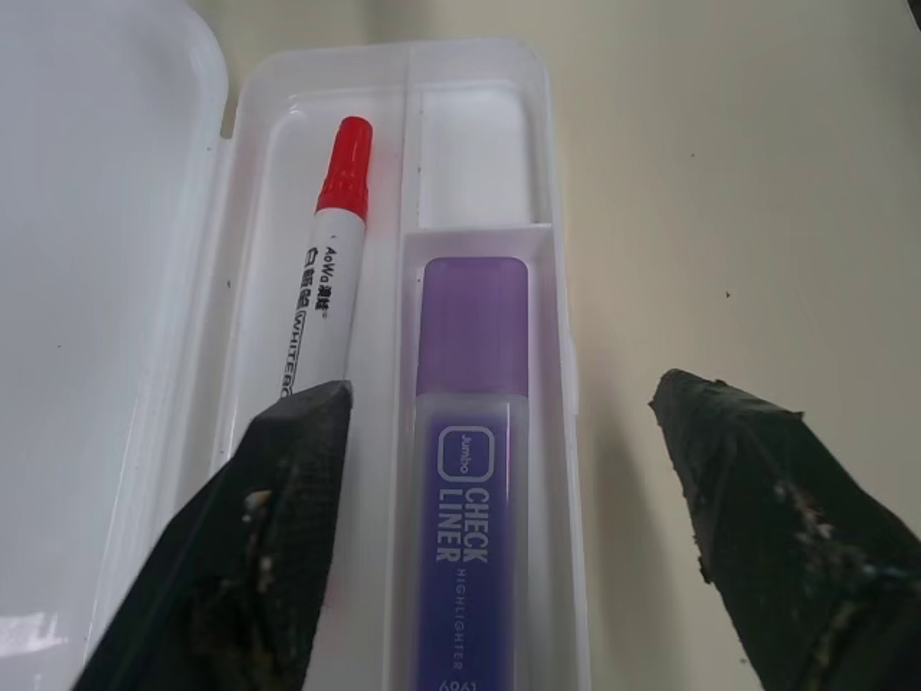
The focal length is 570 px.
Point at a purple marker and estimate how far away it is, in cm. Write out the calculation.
Pixel: (471, 385)
Edge pixels: (422, 474), (525, 474)
Apparent size = 525 - 422 = 103 px
True size ≈ 2.2 cm
Distance = focal length * true size / apparent size = 570 * 2.2 / 103 = 12.2 cm
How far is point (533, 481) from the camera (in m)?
0.134
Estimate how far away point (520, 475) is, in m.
0.123
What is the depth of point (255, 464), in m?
0.072
